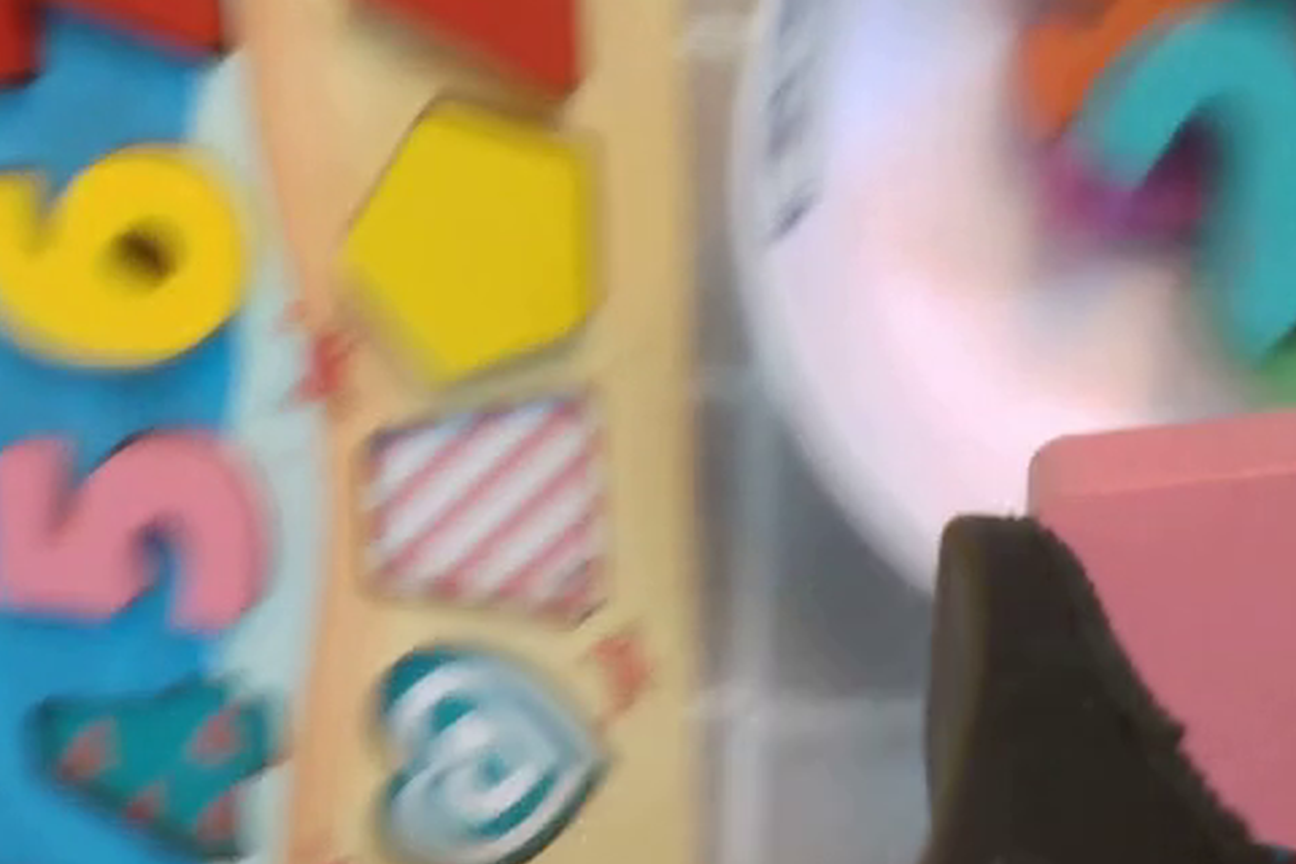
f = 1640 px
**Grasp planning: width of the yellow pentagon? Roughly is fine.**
33mm

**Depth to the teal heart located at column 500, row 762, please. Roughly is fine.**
246mm

